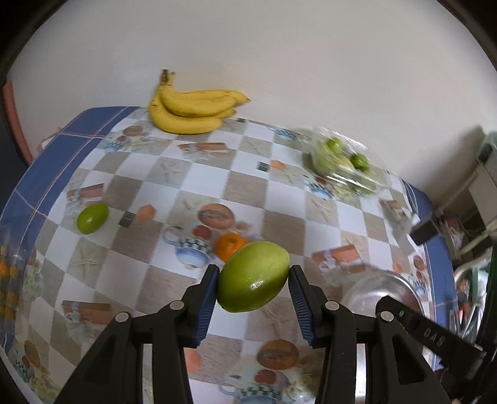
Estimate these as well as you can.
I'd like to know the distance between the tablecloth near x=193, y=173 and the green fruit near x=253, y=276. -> 246 millimetres.
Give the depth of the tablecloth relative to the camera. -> 299 millimetres.
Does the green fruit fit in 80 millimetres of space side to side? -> Yes.
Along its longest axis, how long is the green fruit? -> 52 millimetres.
